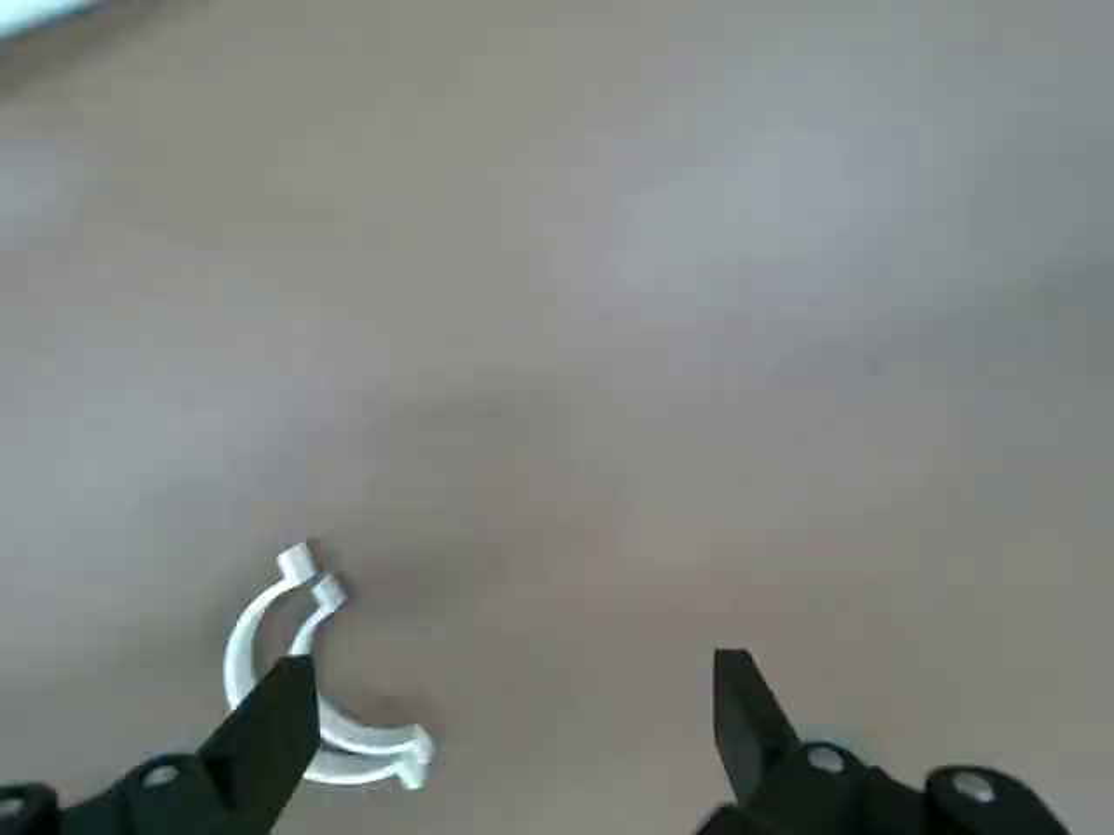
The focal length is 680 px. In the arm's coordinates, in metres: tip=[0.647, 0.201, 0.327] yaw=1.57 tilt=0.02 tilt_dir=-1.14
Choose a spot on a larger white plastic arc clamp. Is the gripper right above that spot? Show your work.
Larger white plastic arc clamp: at (373, 755)
Spot straight below the gripper: (555, 442)
Offset right in the image ≈ -0.138 m
Offset up in the image ≈ -0.235 m
Image right, in the arm's axes = (cos(yaw), sin(yaw)) = (cos(1.57), sin(1.57)) = (0.001, 1.000)
Image up, in the arm's axes = (-sin(yaw), cos(yaw)) = (-1.000, 0.001)
Move = offset right × image right + offset up × image up = -0.138 × (0.001, 1.000) + (-0.235) × (-1.000, 0.001) = (0.235, -0.138) m
Target = tip + move = (0.647, 0.201) + (0.235, -0.138) = (0.882, 0.063) m
Distance to move = √(0.235² + (-0.138)²) = 0.273 m
Lined up (within 0.02 m)? 0.273 ≥ 0.02, so no
